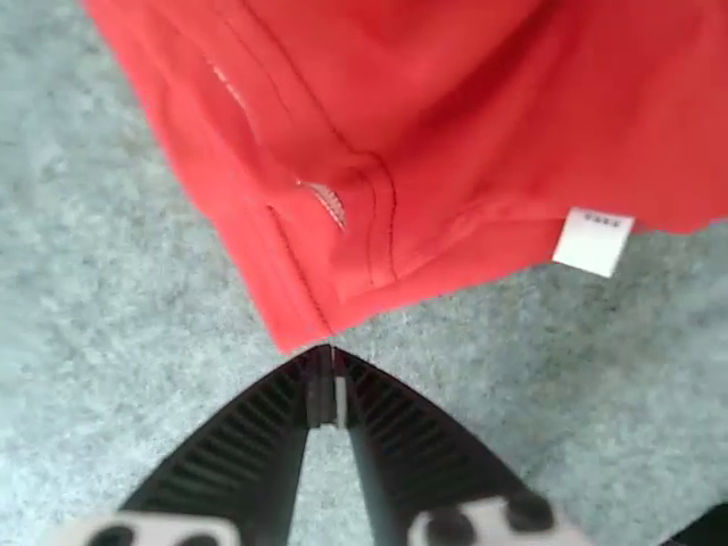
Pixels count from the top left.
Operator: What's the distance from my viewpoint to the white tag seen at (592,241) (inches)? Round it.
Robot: ~6 in.
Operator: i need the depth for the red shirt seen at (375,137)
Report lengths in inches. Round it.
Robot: ~6 in.
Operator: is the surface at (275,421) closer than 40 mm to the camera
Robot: No.
